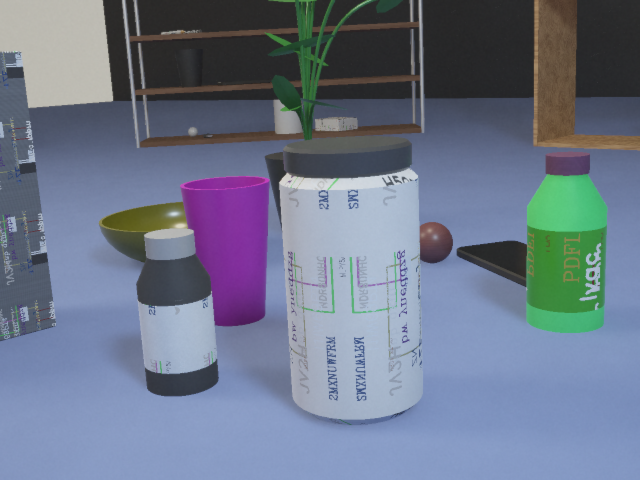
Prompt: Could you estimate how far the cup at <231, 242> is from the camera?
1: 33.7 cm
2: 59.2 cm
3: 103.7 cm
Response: 2

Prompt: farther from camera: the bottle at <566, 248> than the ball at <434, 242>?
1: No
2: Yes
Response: 1

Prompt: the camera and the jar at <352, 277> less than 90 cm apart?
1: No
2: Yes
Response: 2

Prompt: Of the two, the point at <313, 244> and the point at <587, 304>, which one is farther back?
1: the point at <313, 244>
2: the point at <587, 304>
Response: 2

